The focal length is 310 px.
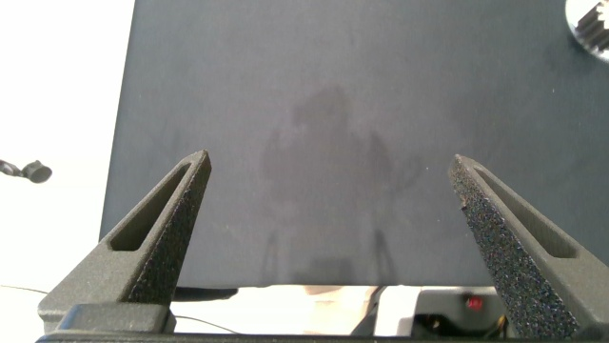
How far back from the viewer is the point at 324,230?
1.032ft

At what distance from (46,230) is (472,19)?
0.538 m

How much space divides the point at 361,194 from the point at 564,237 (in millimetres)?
238

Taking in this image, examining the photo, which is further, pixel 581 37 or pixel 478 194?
pixel 581 37

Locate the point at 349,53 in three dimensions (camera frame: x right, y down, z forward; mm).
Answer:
(53, -136, 358)

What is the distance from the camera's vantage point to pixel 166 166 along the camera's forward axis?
341 millimetres

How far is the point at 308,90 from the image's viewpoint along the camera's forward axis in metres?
0.352

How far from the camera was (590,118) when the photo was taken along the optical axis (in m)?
0.321

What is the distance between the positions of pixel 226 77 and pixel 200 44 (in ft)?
0.193

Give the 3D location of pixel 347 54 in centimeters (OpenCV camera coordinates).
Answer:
(5.0, -13.5, 35.8)

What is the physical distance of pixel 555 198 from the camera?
0.305 m

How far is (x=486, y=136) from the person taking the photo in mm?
324

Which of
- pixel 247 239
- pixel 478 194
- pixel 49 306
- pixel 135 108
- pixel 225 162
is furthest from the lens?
pixel 135 108

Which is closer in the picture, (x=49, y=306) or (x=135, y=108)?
(x=49, y=306)

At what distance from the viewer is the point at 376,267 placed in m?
0.302

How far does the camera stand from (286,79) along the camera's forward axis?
35.7cm

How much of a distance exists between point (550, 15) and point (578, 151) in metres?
0.161

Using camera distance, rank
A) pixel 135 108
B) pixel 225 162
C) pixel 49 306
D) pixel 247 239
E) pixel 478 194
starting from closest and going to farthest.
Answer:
pixel 49 306 < pixel 478 194 < pixel 247 239 < pixel 225 162 < pixel 135 108

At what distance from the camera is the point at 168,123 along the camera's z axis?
0.353 m

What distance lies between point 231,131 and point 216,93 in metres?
0.052

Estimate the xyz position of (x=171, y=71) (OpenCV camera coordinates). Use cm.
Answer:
(-15.9, -11.9, 36.9)

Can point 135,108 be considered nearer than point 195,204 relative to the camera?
No

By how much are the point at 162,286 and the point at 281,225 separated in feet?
0.782
